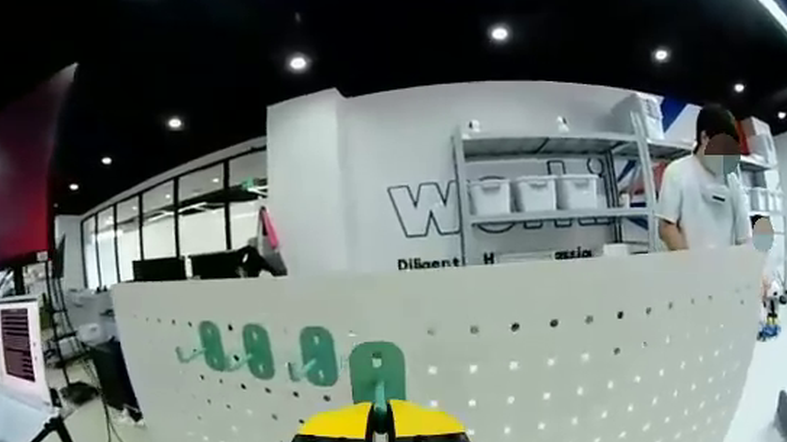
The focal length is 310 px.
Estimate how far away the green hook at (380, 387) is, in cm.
13.5
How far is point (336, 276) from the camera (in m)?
0.193
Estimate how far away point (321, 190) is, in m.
2.504
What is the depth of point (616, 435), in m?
0.155
